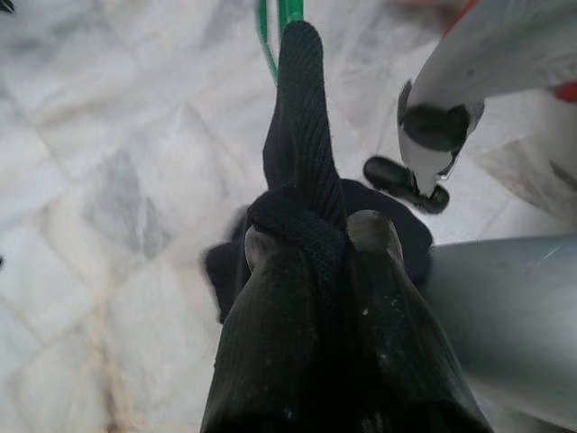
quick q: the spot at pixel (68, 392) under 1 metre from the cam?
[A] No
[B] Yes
B

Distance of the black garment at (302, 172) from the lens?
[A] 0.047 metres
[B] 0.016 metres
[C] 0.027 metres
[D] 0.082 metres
D

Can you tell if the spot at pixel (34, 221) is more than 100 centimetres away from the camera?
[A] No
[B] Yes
A

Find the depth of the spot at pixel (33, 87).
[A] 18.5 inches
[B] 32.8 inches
B

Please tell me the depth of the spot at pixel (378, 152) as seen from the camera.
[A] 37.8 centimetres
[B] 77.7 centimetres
B

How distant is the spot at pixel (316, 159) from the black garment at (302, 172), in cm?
0.5 centimetres.

